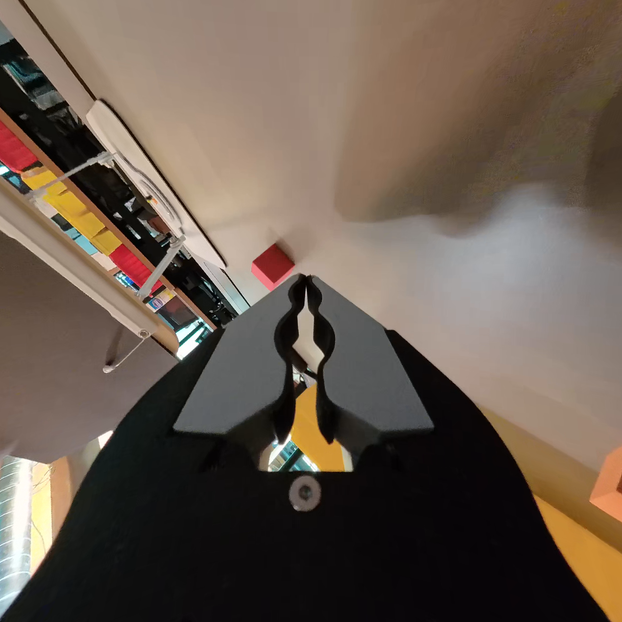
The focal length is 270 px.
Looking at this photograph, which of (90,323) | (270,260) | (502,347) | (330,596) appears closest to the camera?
(330,596)

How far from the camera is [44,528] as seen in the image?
2.359 m

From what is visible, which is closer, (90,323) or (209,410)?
(209,410)

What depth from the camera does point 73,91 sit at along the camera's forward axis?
32.4 centimetres

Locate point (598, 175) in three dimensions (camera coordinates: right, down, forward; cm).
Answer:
(6.8, -3.2, 6.5)

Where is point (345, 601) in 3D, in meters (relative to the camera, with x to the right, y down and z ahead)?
(0.005, 0.041, 0.039)

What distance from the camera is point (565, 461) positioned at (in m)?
0.156

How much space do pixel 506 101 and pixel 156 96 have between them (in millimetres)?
221

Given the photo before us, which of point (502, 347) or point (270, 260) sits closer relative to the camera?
point (502, 347)

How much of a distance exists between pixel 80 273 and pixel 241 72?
27.1 centimetres

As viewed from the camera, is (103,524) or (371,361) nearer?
(103,524)

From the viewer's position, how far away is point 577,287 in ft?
0.281

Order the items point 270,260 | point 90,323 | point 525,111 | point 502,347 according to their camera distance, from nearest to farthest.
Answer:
point 525,111
point 502,347
point 270,260
point 90,323

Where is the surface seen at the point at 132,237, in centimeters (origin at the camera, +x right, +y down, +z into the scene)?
(-97.5, -40.6, 148.9)

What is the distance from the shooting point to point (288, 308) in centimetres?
10.6

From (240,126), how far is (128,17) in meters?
0.086

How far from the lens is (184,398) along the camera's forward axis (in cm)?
7.2

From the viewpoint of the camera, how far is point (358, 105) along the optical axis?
93 mm

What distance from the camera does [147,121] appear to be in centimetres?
23.1

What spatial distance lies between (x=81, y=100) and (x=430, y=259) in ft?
1.490

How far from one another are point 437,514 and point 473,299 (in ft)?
0.313

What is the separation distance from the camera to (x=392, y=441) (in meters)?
0.063

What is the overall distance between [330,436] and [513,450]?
7.21 inches
